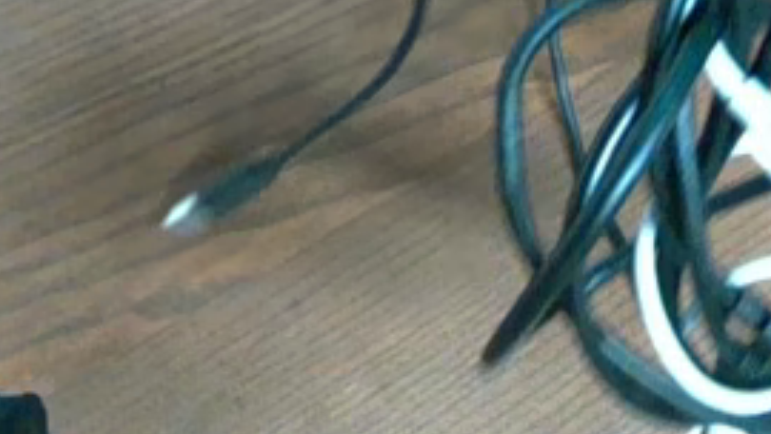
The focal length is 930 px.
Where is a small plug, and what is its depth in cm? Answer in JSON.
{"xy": [244, 184], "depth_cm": 34.9}
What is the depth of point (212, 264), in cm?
33.5
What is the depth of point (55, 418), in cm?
30.8
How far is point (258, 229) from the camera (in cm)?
34.2
